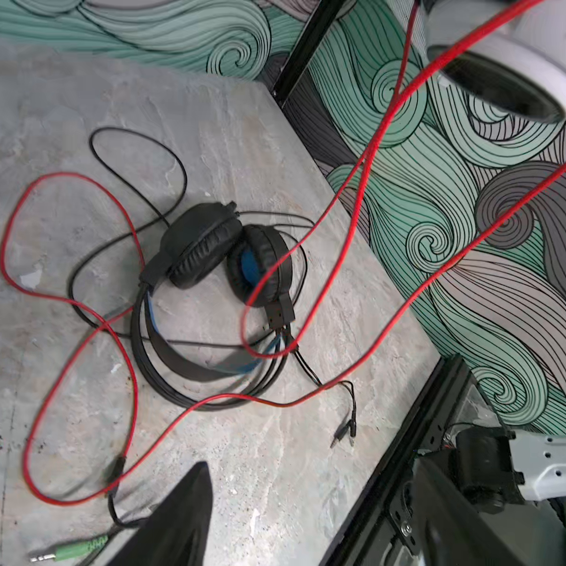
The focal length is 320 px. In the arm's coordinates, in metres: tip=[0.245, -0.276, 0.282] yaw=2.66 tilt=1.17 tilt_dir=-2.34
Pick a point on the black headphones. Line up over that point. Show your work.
Black headphones: pixel (207, 237)
Going straight down, the gripper lands at: (133, 516)
Offset right in the image ≈ -0.012 m (as if seen from straight overhead; perspective puts the point's pixel right of the landing spot)
Offset up in the image ≈ 0.231 m
Image right, in the arm's axes = (cos(yaw), sin(yaw)) = (cos(2.66), sin(2.66)) = (-0.886, 0.463)
Image up, in the arm's axes = (-sin(yaw), cos(yaw)) = (-0.463, -0.886)
Move = offset right * image right + offset up * image up = -0.012 * (-0.886, 0.463) + 0.231 * (-0.463, -0.886) = (-0.096, -0.210) m
New position = tip + move = (0.245, -0.276) + (-0.096, -0.210) = (0.149, -0.486) m
Distance to move = sqrt((-0.096)^2 + (-0.210)^2) = 0.231 m
Lined up before the move (within 0.02 m)? 0.231 >= 0.02, so no
